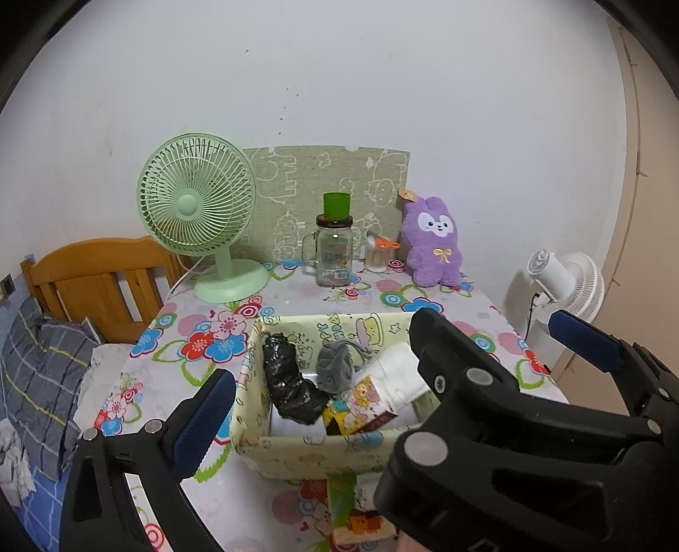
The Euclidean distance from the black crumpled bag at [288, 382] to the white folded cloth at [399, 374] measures 4.7 inches.
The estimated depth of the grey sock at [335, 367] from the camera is 10.5 inches.
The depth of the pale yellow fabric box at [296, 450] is 6.3 inches.
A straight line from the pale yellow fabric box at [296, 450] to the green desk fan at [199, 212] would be 14.0 inches long.
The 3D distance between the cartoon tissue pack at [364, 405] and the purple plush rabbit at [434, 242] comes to 16.3 inches.
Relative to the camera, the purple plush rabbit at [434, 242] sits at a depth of 21.1 inches.
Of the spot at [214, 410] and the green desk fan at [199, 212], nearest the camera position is the spot at [214, 410].
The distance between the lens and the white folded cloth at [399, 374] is 10.5 inches.
